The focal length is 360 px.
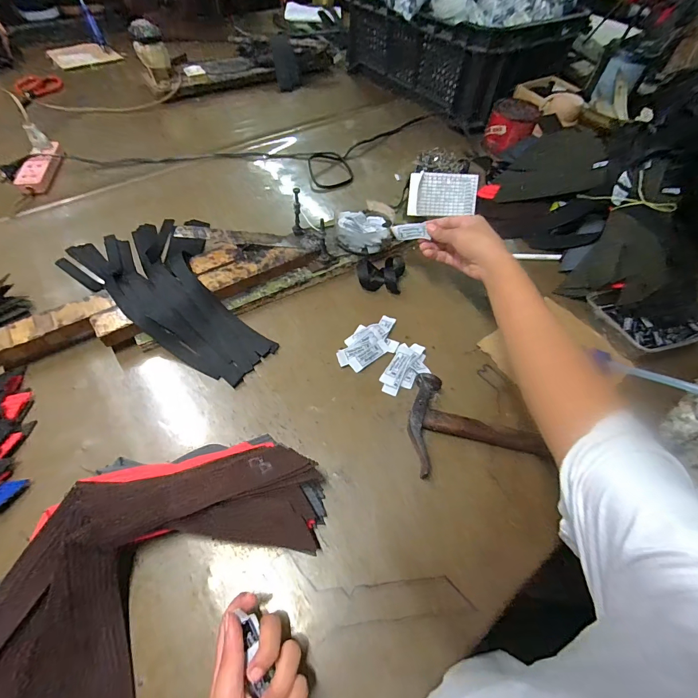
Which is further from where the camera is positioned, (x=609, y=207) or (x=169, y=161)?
(x=169, y=161)

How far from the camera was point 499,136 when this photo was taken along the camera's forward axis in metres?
0.774

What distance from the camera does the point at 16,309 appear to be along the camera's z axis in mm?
493

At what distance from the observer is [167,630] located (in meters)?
0.323

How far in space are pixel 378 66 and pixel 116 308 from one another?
985 mm

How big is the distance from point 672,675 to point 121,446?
18.70 inches

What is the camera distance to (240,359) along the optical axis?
0.470 meters

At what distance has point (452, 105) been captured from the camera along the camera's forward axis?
33.40 inches

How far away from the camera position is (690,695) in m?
0.161

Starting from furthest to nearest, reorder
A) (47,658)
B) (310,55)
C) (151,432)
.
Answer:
1. (310,55)
2. (151,432)
3. (47,658)

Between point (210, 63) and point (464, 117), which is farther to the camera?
point (210, 63)

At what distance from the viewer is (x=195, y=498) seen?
34.3 cm

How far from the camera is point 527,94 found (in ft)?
2.521

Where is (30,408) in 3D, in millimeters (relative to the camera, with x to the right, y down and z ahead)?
(-371, 69, 417)

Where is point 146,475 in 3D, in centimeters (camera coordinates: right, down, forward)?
(-19.0, 11.9, 33.7)

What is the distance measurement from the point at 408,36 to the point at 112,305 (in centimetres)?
91.4

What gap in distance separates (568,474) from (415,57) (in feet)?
3.258

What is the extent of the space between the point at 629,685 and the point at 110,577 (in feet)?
1.231

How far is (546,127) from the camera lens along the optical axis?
0.721 meters

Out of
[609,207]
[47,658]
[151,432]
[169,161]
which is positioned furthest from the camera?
[169,161]

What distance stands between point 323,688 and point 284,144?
124.0 cm

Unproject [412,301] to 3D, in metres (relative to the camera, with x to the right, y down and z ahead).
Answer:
(0.098, -0.073, 0.553)

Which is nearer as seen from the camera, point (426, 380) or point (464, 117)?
point (426, 380)
